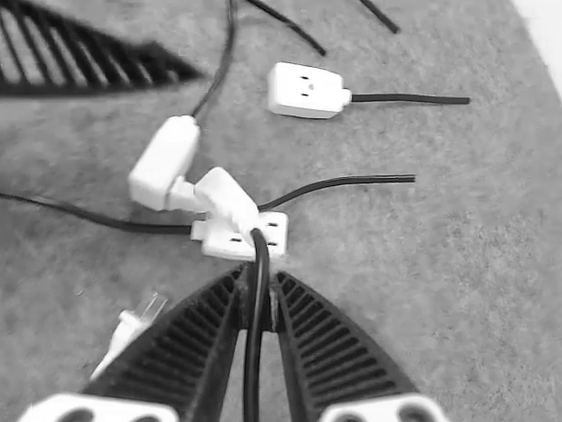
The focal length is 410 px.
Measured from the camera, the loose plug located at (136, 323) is 8.6 in away.
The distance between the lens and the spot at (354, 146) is 12.1 in.
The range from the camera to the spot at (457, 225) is 12.9 in.
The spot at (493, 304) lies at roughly 12.9 in from the camera.
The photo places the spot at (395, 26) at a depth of 13.3 in.
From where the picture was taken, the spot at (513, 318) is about 13.0 in away.
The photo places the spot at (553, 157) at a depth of 15.0 in.
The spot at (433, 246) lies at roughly 12.4 in from the camera.
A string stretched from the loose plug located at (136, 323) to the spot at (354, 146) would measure 7.5 in.
